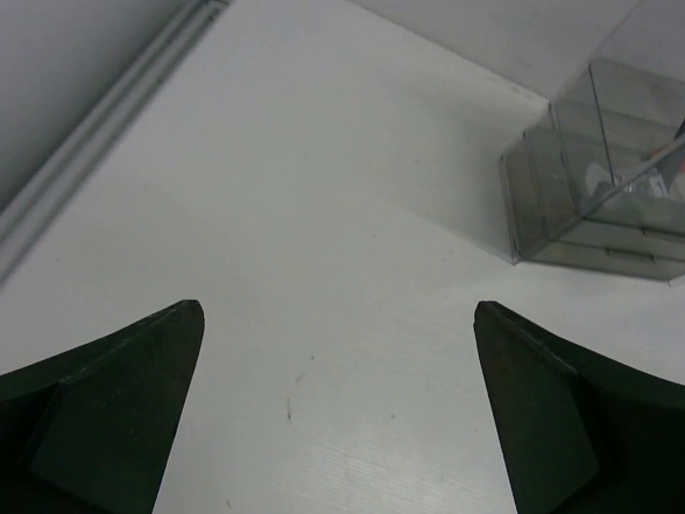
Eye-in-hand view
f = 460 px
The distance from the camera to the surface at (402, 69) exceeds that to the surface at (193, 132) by 13.7 centimetres.
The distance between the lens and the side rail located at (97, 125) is 47.9 centimetres.
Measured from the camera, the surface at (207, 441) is 36.6 centimetres away.
